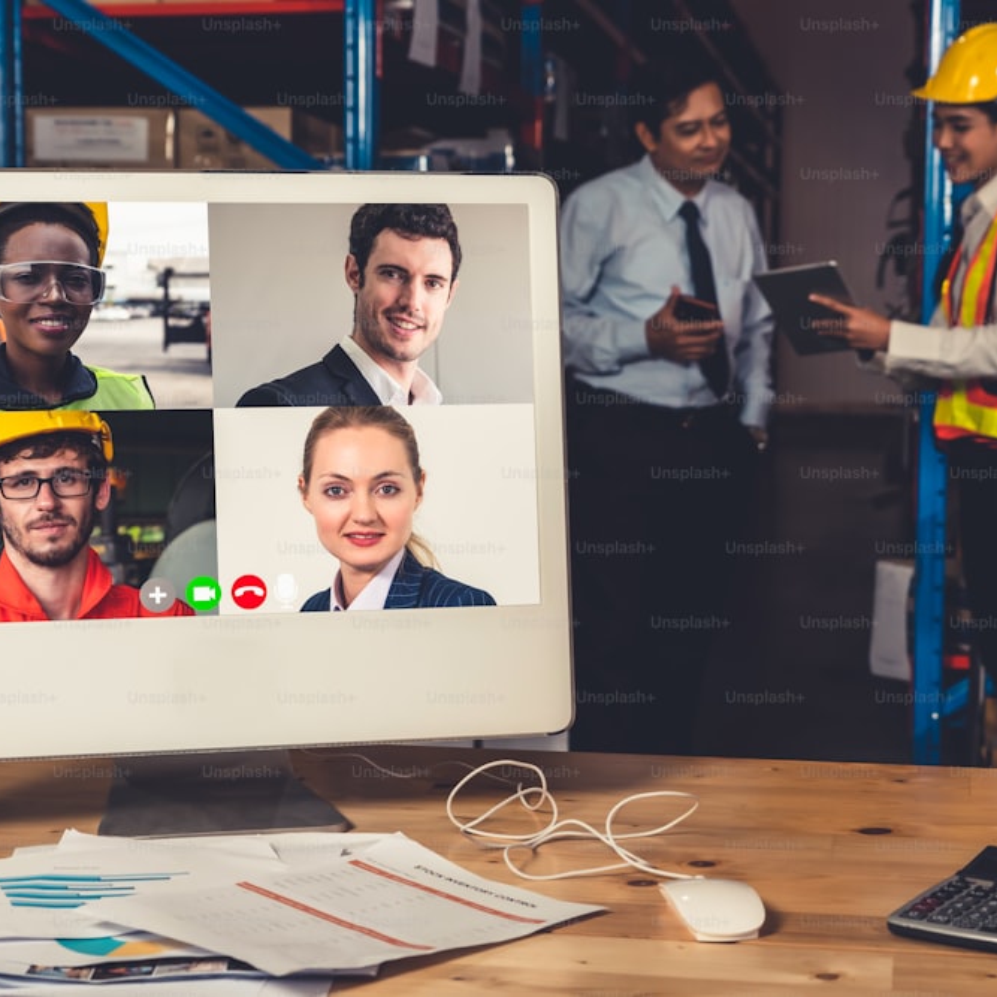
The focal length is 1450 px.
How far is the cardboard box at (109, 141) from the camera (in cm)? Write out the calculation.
Edges: (28, 137), (174, 137)
Physical span ≈ 32.8 cm
Span in pixels = 174 − 28 = 146 px
Depth = focal length × physical span / span in pixels = 1450 × 32.8 / 146 = 325.8 cm
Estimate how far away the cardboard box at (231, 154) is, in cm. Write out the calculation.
Edges: (176, 138), (341, 138)
Physical span ≈ 36.9 cm
Span in pixels = 341 − 176 = 165 px
Depth = focal length × physical span / span in pixels = 1450 × 36.9 / 165 = 324.3 cm
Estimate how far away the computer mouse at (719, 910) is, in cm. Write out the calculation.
Edges: (671, 907), (766, 907)
Physical span ≈ 6.4 cm
Span in pixels = 766 − 671 = 95 px
Depth = focal length × physical span / span in pixels = 1450 × 6.4 / 95 = 97.7 cm
